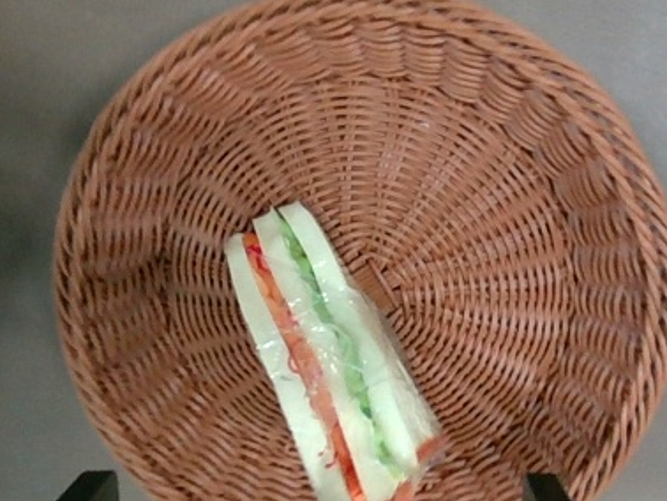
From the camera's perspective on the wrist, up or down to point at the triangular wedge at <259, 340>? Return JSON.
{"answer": null}
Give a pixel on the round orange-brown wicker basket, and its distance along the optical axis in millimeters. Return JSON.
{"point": [549, 184], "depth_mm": 340}
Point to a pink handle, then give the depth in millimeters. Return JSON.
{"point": null, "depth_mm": null}
